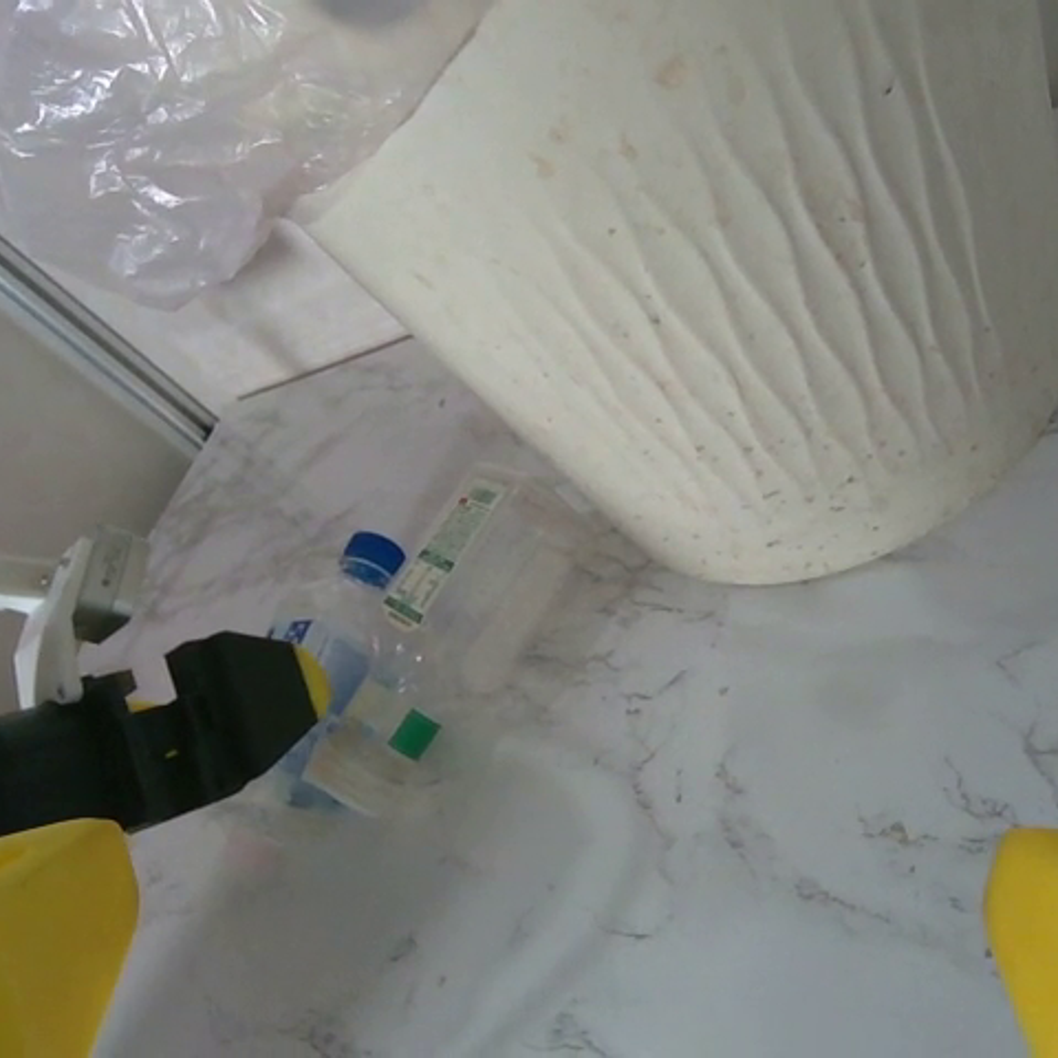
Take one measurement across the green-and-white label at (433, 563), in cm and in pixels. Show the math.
True size ≈ 7.7 cm
Opposite edges: (395, 623), (488, 479)
Apparent size = √((488 - 395)² + (623 - 479)²) = 171 px
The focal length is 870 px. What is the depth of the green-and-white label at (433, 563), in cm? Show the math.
Depth = focal length · true size / apparent size = 870 · 7.7 / 171 = 39.2 cm
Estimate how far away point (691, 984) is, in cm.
27.7
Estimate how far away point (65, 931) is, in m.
0.08
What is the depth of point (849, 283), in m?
0.24
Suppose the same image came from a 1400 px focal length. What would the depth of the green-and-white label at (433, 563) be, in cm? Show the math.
Depth = focal length · true size / apparent size = 1400 · 7.7 / 171 = 63.0 cm
